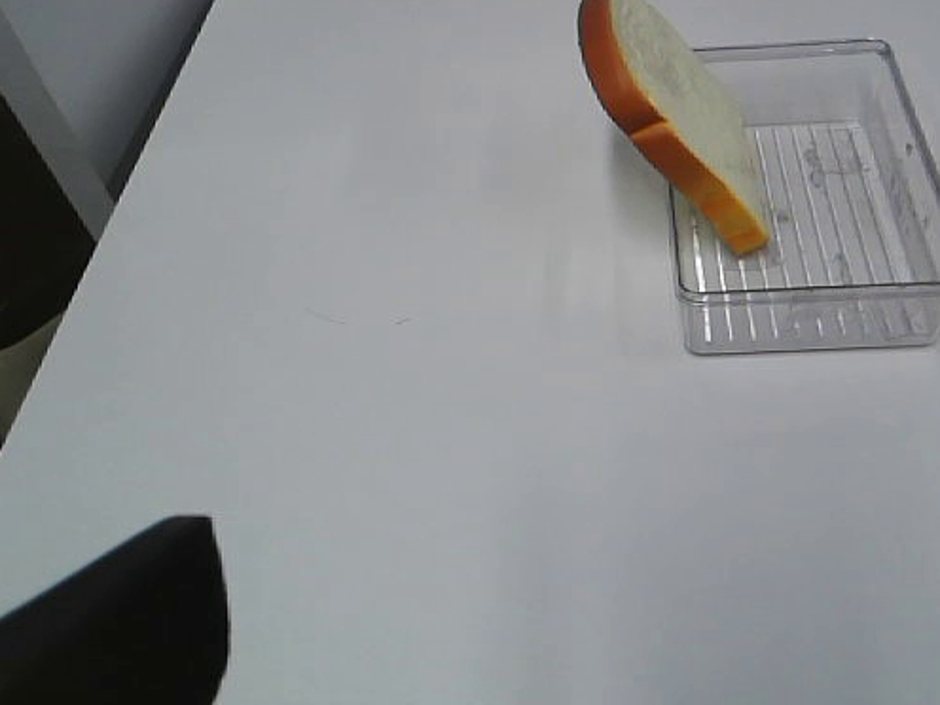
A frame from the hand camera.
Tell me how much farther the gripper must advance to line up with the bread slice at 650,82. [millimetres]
Roughly 346 mm.
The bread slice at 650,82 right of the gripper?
Yes.
